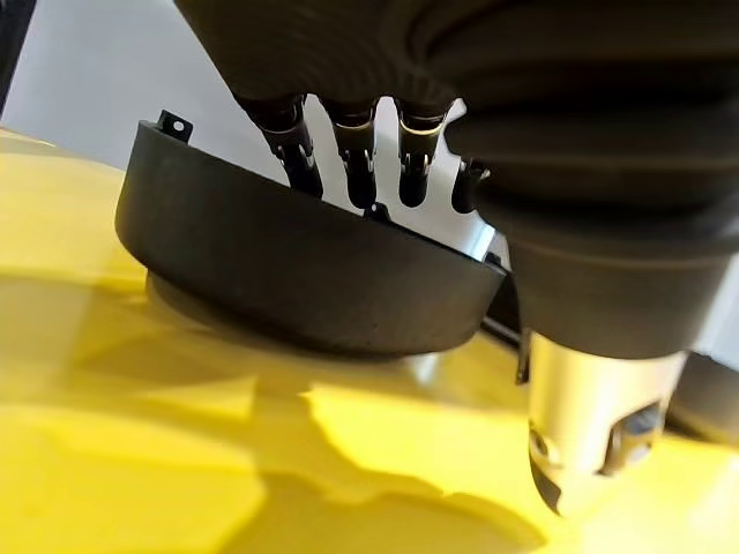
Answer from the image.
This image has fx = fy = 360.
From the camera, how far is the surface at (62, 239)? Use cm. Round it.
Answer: About 17cm
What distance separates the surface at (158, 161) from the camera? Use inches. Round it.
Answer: About 5in
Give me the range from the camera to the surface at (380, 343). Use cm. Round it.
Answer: About 14cm
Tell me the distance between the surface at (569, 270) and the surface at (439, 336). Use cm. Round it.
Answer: About 9cm
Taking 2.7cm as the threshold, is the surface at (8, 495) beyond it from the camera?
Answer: Yes
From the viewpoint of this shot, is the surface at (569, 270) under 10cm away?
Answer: Yes
